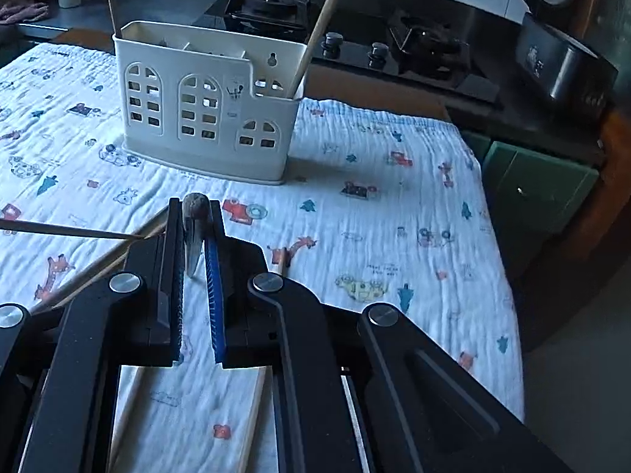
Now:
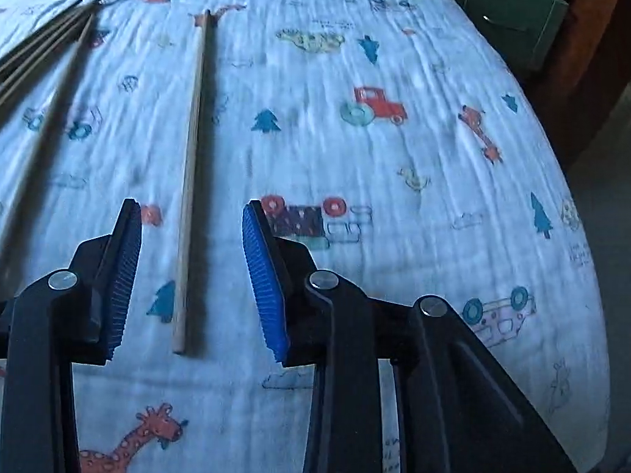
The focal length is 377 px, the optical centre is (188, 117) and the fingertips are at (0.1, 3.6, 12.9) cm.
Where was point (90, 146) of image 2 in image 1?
[182, 372]
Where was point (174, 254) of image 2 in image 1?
[237, 459]
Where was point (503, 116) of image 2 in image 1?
[491, 358]
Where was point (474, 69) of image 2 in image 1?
[483, 312]
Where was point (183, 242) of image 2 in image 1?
[245, 451]
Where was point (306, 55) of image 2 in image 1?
[355, 304]
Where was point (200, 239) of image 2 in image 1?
[255, 450]
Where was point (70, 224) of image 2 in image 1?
[166, 430]
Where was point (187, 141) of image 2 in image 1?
[256, 381]
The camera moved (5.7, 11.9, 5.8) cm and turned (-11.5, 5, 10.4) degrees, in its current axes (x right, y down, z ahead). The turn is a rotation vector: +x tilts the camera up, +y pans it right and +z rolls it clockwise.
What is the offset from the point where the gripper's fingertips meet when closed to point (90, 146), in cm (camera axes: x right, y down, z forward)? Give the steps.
Same point in image 1: (182, 372)
Lens distortion: too large to triangulate
Depth by eye ≈ 20.0 cm
Right of the camera ≈ -5.4 cm
Down from the camera ≈ 1.6 cm
Offset = (right, down, depth) - fingertips = (-5.4, 1.6, 20.0) - (0.1, 3.6, 12.9) = (-5.5, -2.0, 7.1) cm
Between the fingers? no
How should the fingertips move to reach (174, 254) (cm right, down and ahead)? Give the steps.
Same point in image 1: (237, 459)
Lens distortion: too large to triangulate
Depth by eye ≈ 15.4 cm
Right of the camera ≈ -0.6 cm
Down from the camera ≈ 5.9 cm
Offset = (right, down, depth) - fingertips = (-0.6, 5.9, 15.4) - (0.1, 3.6, 12.9) = (-0.7, 2.3, 2.5) cm
Between the fingers? no
